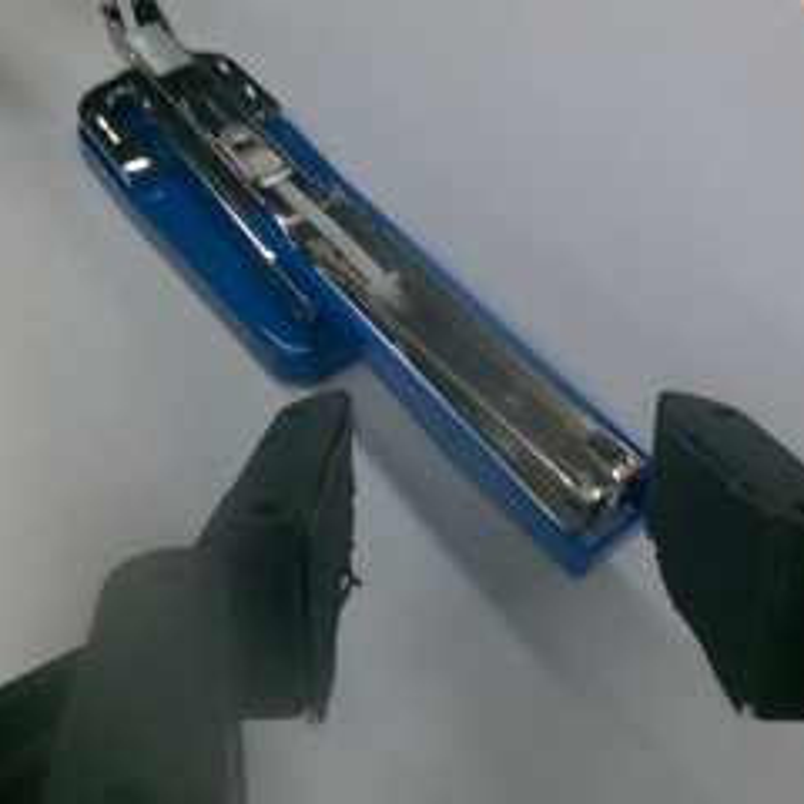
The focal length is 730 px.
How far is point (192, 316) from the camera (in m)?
0.197
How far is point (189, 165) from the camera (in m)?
0.200
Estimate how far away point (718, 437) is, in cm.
8.6
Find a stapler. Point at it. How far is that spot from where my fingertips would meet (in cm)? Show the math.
Where the fingertips would meet: pixel (495, 443), depth ≈ 11.2 cm
Stapler: pixel (323, 286), depth ≈ 16.2 cm
Forward = object depth − fingertip depth = 16.2 − 11.2 = 5.0 cm
Right of the fingertips ≈ -3.4 cm
Down from the fingertips ≈ -3.2 cm
Straight-line distance = √(forward² + right² + down²) = √(5.0² + (-3.4)² + (-3.2)²) = 6.8 cm
